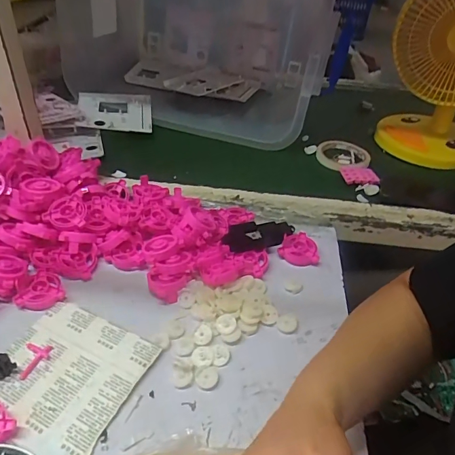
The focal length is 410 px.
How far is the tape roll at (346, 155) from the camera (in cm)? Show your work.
Edge pixels: (315, 156), (370, 156)
Physical size ≈ 10.4 cm
Apparent size = 370 - 315 = 55 px
Depth = focal length · physical size / apparent size = 410 · 10.4 / 55 = 77.5 cm
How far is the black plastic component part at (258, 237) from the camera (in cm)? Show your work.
Edge pixels: (221, 239), (293, 232)
Physical size ≈ 9.9 cm
Apparent size = √((293 - 221)² + (239 - 232)²) = 72 px
Depth = focal length · physical size / apparent size = 410 · 9.9 / 72 = 56.4 cm
